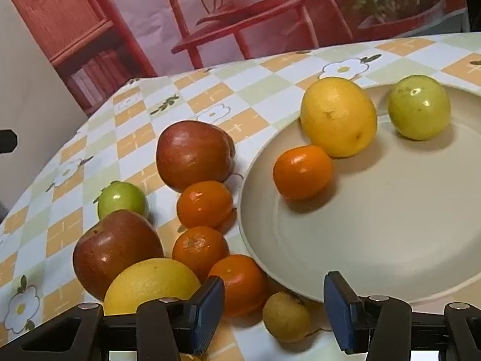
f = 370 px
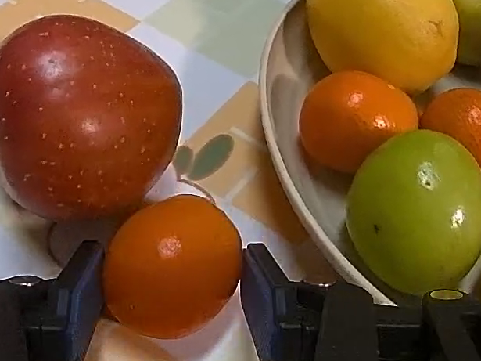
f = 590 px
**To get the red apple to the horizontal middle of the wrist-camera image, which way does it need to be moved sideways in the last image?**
Right.

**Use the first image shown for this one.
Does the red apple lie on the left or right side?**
Left.

